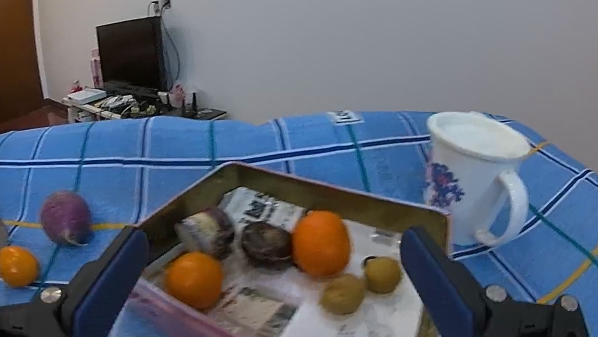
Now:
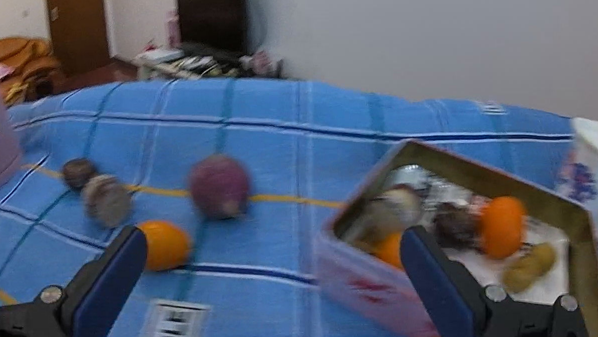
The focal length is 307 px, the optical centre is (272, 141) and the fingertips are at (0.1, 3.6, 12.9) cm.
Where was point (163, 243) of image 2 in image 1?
[16, 265]
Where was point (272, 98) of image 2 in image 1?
[121, 137]
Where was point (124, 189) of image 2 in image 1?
[2, 224]
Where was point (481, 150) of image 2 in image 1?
[324, 164]
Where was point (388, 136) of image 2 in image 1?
[222, 161]
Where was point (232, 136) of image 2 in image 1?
[85, 174]
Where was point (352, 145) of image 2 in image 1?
[187, 173]
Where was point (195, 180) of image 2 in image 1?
[42, 213]
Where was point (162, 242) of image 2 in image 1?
[15, 264]
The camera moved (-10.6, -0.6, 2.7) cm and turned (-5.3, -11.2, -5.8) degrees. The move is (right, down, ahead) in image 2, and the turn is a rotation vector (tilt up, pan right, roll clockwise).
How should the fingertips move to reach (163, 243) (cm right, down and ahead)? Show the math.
Match in image 1: (16, 265)
Lens distortion: too large to triangulate
Estimated depth: about 18.3 cm
Right of the camera: about -7.0 cm
Down from the camera: about 6.6 cm
Offset = (right, down, depth) - fingertips = (-7.0, 6.6, 18.3) - (0.1, 3.6, 12.9) = (-7.1, 3.0, 5.4) cm
Would the fingertips close on that exact spot? no
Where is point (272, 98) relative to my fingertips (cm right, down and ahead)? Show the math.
Match in image 1: (121, 137)
Lens distortion: too large to triangulate
Estimated depth: about 31.8 cm
Right of the camera = (x - centre x) * depth / focal length = (272 - 272) * 31.8 / 307 = 0.0 cm
Down from the camera = (y - centre y) * depth / focal length = (98 - 141) * 31.8 / 307 = -4.5 cm
Offset = (right, down, depth) - fingertips = (0.0, -4.5, 31.8) - (0.1, 3.6, 12.9) = (-0.1, -8.1, 18.9) cm
Would the fingertips close on that exact spot? no
